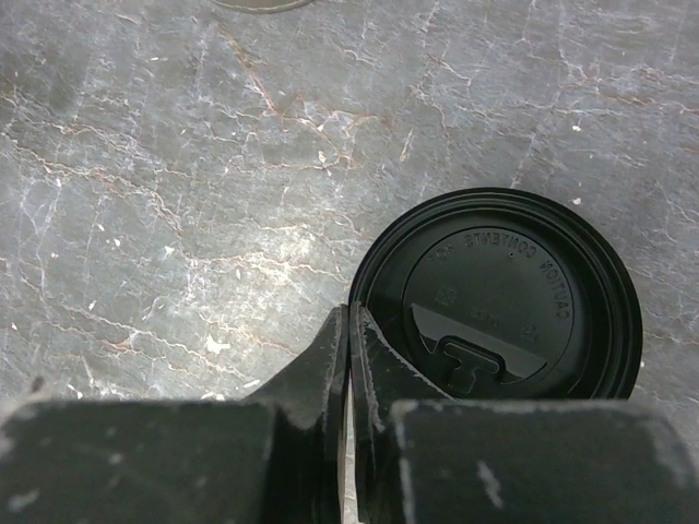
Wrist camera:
**the depth at pixel (139, 234)?**
Around 0.209 meters.

**Camera-to-pixel (521, 226) range?**
The camera is 0.155 meters from pixel (521, 226).

**Depth of pixel (60, 213) from the viewer?**
I'd estimate 0.218 meters.

**What's the distance to pixel (291, 348) from the camera position?**
Its depth is about 0.196 meters.

**In this photo, does pixel (670, 388) lie less than 0.4 meters from the point the shot was taken from? Reply YES or NO.**
YES.

**Checking: how far is pixel (585, 56) from my camera right now?**
0.166 meters, roughly.

**Say whether pixel (304, 335) is located less than 0.1 meters from the camera that shot this. Reply YES or NO.**
NO.

**Please estimate how far pixel (670, 388) lies from pixel (585, 56).**
Looks like 0.122 meters.

